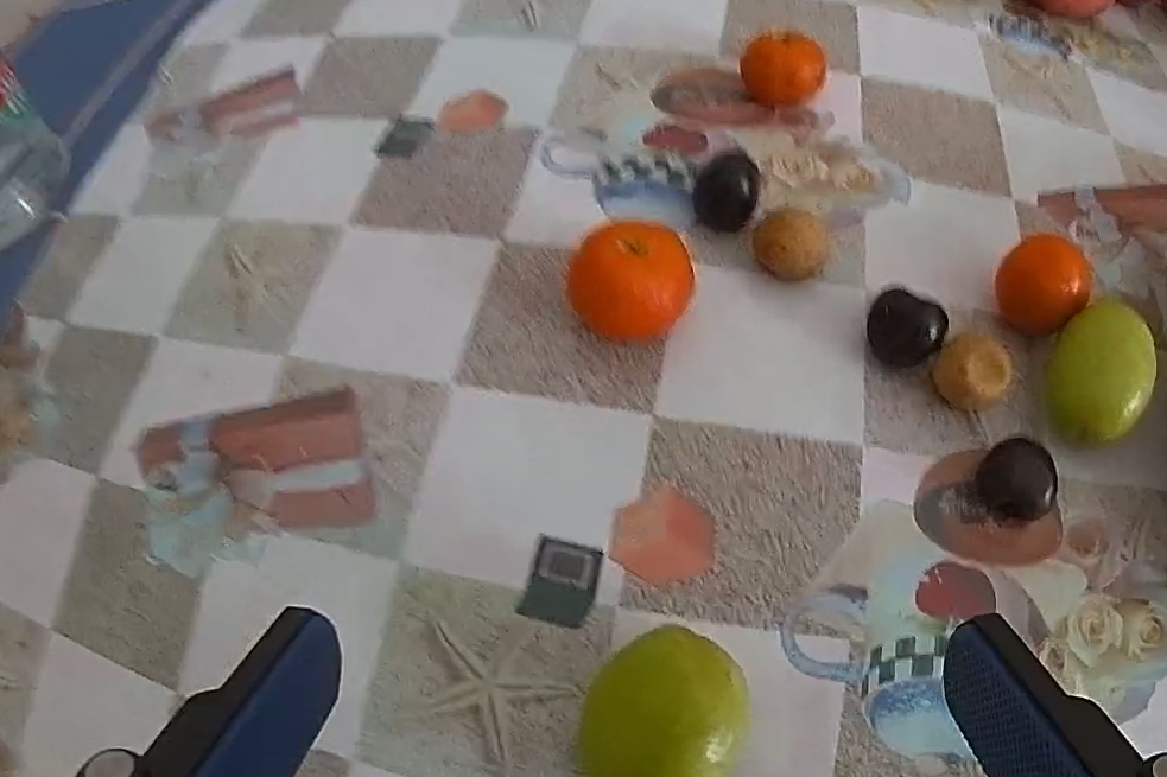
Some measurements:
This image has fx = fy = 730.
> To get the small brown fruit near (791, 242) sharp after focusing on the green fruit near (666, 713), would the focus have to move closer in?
no
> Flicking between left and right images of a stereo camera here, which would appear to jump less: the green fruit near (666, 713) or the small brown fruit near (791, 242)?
the small brown fruit
